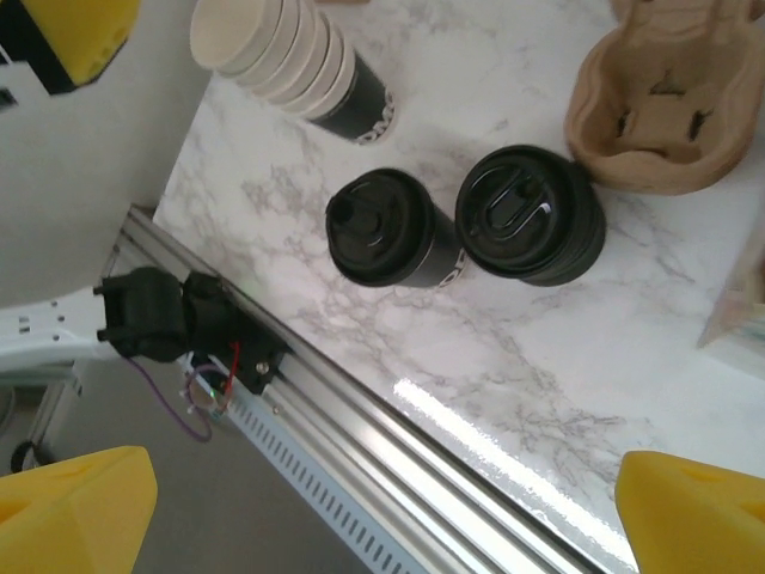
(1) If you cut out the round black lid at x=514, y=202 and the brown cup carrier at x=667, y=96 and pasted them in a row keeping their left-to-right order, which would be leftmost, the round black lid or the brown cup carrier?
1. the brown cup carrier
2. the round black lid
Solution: 2
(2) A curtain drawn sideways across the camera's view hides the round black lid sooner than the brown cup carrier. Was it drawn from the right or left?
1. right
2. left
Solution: 2
